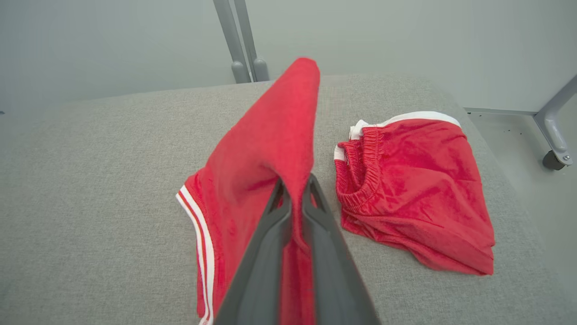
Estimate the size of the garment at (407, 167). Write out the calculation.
Actual size ≈ 16.3 cm
Edges: (400, 115), (422, 263)
Apparent size = √((422 − 400)² + (263 − 115)²) = 150 px
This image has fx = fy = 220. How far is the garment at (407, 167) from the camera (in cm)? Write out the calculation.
Depth = focal length × actual size ÷ apparent size = 220 × 16.3 ÷ 150 = 23.9 cm
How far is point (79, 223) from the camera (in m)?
0.272
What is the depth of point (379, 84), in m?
0.404
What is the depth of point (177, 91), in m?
0.445
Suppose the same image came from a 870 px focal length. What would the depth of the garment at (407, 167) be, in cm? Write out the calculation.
Depth = focal length × actual size ÷ apparent size = 870 × 16.3 ÷ 150 = 94.5 cm
